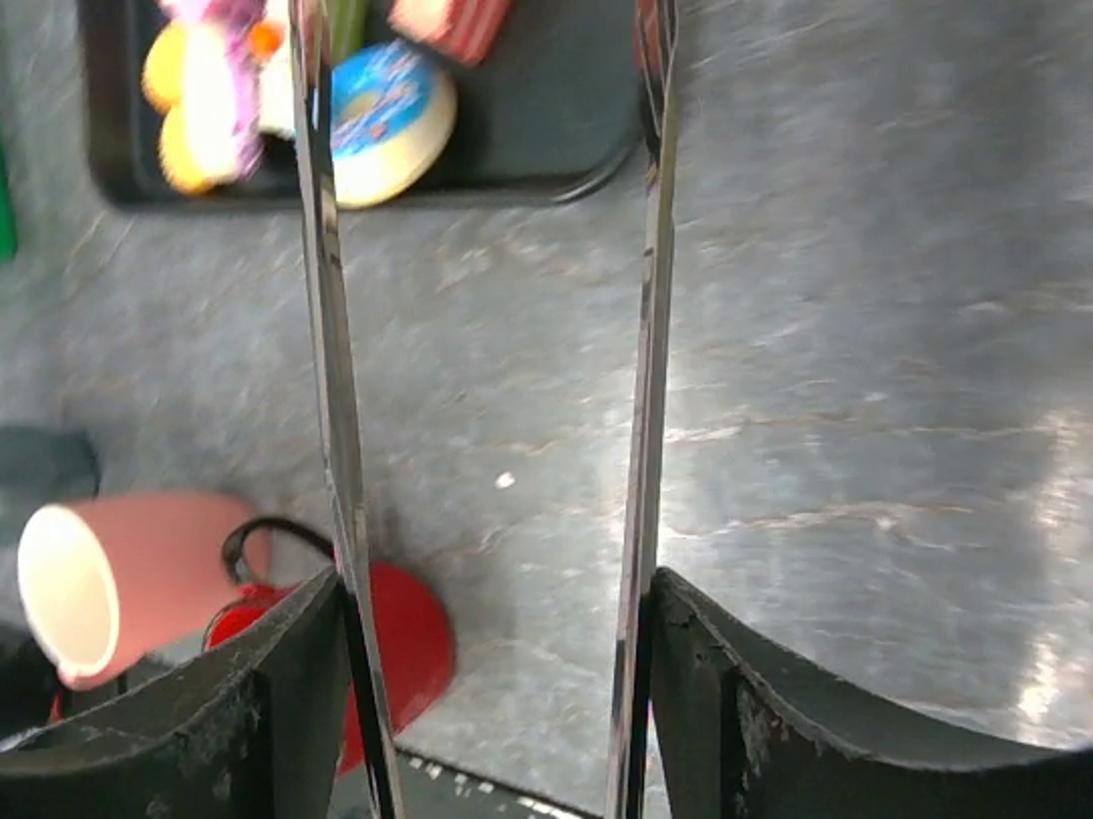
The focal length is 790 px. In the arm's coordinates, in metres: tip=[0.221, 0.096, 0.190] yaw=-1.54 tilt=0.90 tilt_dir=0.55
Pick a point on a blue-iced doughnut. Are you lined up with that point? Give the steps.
Blue-iced doughnut: at (391, 99)
Going straight down, the gripper lands at: (746, 473)
Error right in the image ≈ -0.131 m
Error up in the image ≈ 0.147 m
Image right, in the arm's axes = (cos(yaw), sin(yaw)) = (cos(-1.54), sin(-1.54)) = (0.031, -1.000)
Image up, in the arm's axes = (-sin(yaw), cos(yaw)) = (1.000, 0.031)
Move = error right × image right + error up × image up = -0.131 × (0.031, -1.000) + 0.147 × (1.000, 0.031) = (0.143, 0.136) m
Goal = tip + move = (0.221, 0.096) + (0.143, 0.136) = (0.364, 0.232) m
Length of the move = √(0.143² + 0.136²) = 0.197 m
Lined up (within 0.02 m)? 0.197 ≥ 0.02, so no
